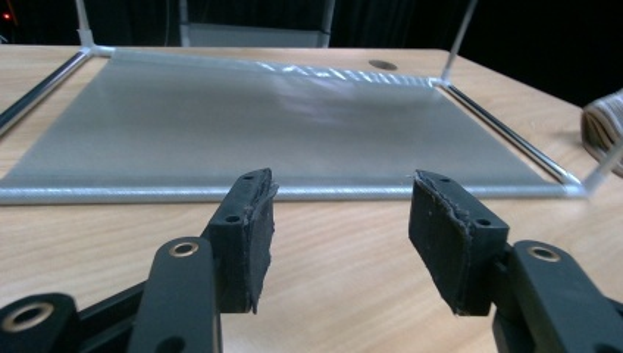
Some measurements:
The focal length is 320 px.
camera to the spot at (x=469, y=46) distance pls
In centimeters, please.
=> 135.9 centimeters.
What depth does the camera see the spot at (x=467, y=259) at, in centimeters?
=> 7.1 centimeters.
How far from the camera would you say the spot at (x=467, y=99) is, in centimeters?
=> 44.1 centimeters.
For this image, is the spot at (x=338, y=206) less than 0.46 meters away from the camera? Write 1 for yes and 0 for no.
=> 1
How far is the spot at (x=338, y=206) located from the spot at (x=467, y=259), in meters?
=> 0.156 meters.
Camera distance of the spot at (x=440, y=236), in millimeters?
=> 82 millimeters.
